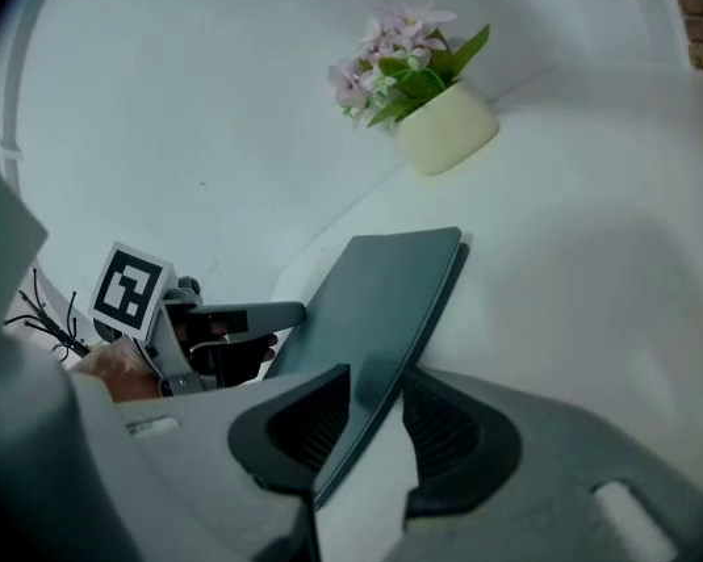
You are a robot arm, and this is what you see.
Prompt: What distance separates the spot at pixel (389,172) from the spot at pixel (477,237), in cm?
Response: 26.7 centimeters.

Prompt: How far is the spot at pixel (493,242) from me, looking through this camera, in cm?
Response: 11.2 centimeters.

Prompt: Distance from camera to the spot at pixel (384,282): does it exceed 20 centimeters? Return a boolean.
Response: False

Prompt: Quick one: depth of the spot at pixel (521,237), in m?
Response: 0.098 meters.

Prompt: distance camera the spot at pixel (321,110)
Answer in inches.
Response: 10.3 inches.

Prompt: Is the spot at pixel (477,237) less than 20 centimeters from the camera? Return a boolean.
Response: True

